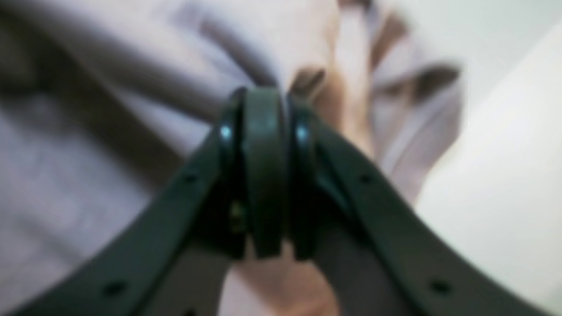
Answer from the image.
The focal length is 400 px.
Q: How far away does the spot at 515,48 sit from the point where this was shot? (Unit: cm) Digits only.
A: 26.8
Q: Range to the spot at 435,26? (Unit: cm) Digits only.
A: 24.9
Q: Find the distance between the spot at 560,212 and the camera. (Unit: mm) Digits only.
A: 276
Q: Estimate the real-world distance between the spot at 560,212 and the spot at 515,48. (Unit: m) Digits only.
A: 0.117
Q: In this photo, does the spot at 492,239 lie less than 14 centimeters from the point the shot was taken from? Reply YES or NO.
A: NO.
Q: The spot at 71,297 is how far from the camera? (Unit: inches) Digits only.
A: 2.2
